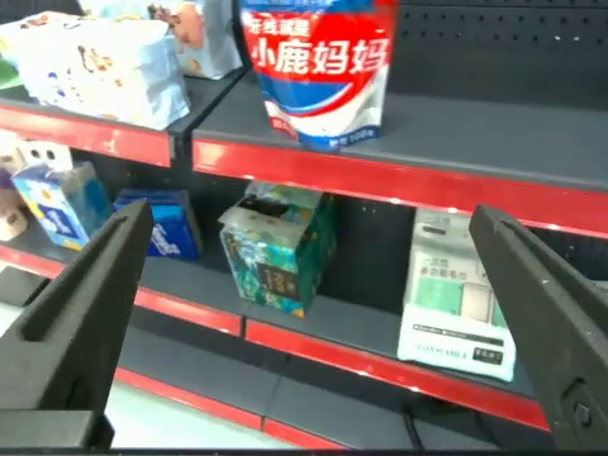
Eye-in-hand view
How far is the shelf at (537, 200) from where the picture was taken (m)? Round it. 0.39 m
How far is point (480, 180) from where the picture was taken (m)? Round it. 0.40 m
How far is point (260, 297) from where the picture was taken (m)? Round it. 0.75 m
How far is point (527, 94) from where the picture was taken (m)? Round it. 0.50 m
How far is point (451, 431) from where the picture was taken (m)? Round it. 0.94 m
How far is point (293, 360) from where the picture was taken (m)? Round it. 1.05 m
